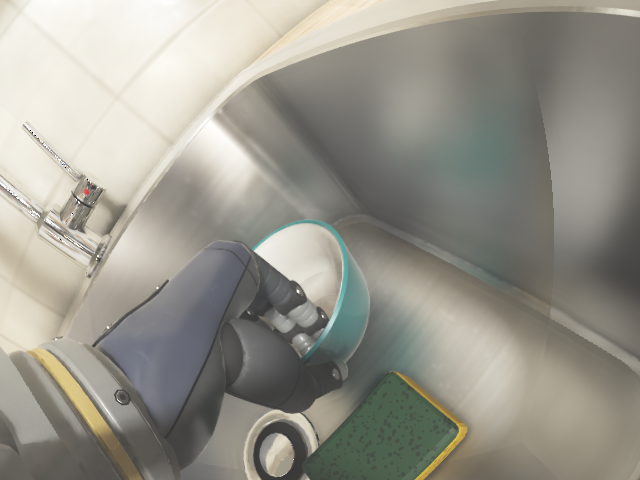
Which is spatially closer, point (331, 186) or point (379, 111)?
point (379, 111)

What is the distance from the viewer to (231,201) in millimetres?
269

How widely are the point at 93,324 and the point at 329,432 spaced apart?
249 millimetres

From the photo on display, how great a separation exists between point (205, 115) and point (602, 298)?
33.3 cm

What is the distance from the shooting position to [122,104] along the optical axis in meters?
0.273

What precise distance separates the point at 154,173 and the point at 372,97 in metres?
0.253

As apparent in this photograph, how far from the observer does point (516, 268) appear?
15.0 centimetres

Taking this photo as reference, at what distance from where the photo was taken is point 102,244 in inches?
9.84

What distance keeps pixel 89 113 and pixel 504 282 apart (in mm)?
441

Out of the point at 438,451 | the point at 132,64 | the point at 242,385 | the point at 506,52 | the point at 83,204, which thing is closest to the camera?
the point at 506,52

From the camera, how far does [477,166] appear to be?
0.374 feet

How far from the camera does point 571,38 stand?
4.1 centimetres

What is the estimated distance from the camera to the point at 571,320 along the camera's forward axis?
0.130 m

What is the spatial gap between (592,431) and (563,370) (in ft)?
0.142

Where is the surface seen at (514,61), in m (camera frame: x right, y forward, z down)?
(0.055, 0.061, -0.050)

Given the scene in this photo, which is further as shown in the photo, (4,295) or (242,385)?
(4,295)

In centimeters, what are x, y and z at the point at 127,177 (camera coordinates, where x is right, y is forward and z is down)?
(-23.6, 30.8, -7.7)

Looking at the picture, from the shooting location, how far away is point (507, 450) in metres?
0.116

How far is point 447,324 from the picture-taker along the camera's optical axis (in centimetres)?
18.8

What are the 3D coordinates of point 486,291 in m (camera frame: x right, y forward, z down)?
(0.115, 0.182, 0.036)

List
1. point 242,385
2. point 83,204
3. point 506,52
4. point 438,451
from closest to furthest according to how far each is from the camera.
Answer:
point 506,52 < point 242,385 < point 438,451 < point 83,204

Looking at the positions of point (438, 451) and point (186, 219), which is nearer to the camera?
point (438, 451)

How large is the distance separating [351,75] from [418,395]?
0.173 meters
